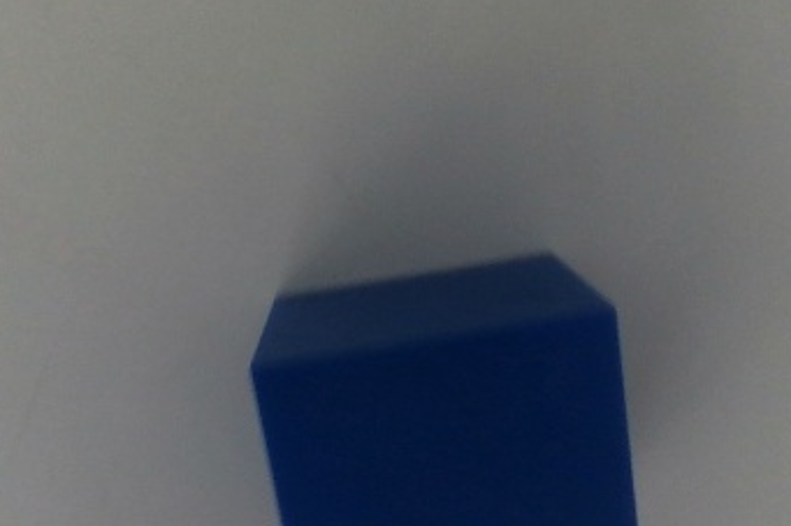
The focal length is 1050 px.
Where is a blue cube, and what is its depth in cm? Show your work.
Location: (441, 378)
Opposite edges: (277, 496), (627, 439)
Apparent size = sqrt((627 - 277)^2 + (496 - 439)^2) = 355 px
True size: about 4.6 cm
Depth = focal length * true size / apparent size = 1050 * 4.6 / 355 = 13.6 cm
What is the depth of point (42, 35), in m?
0.167
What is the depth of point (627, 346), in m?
0.183
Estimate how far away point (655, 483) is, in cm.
19.2
